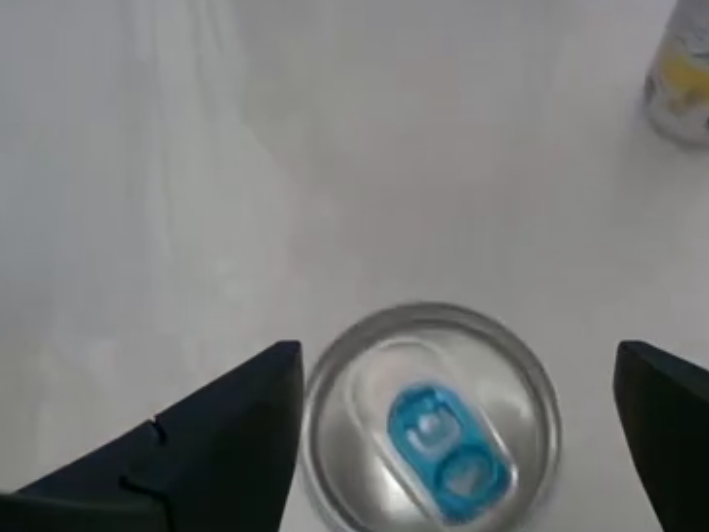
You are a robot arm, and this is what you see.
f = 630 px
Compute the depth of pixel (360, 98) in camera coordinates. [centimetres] It's roughly 33.6 cm from the lens.
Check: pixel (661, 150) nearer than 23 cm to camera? No
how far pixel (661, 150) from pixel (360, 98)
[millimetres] 157 mm
